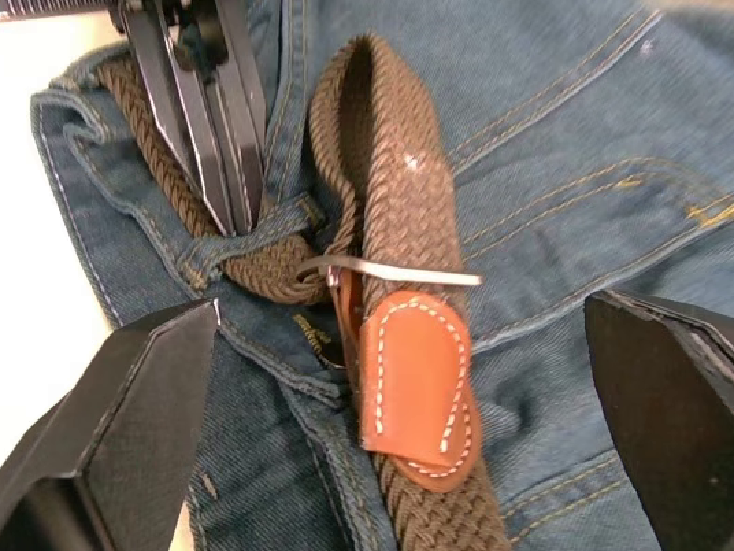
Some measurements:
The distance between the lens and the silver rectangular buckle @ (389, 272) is 13.4 cm.
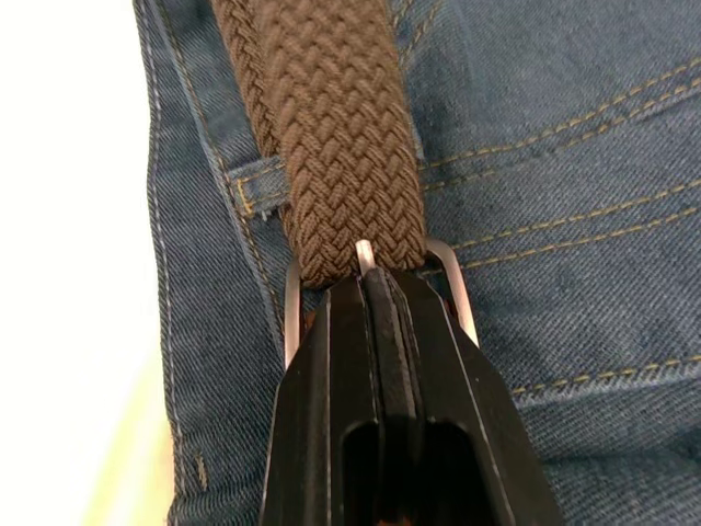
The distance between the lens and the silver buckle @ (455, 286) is 8.3 cm.
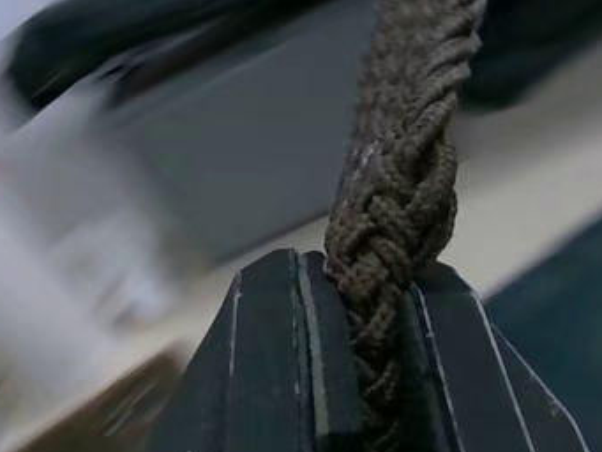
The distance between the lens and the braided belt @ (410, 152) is 7.4 cm.
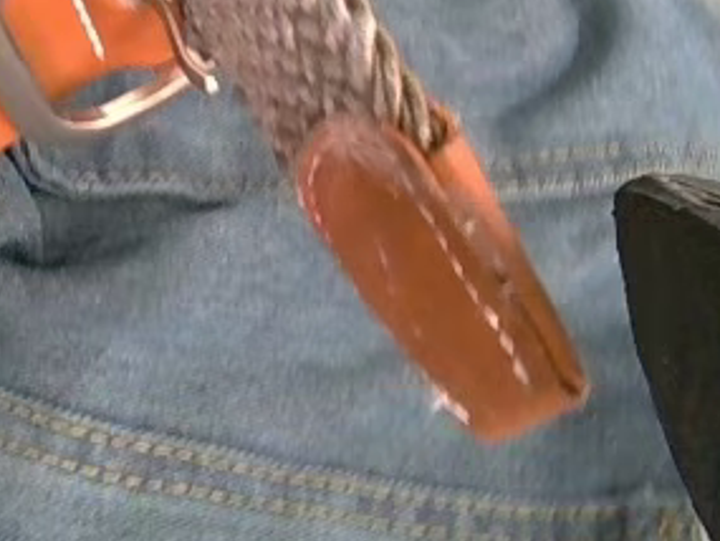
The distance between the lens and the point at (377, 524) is 18.5 cm.
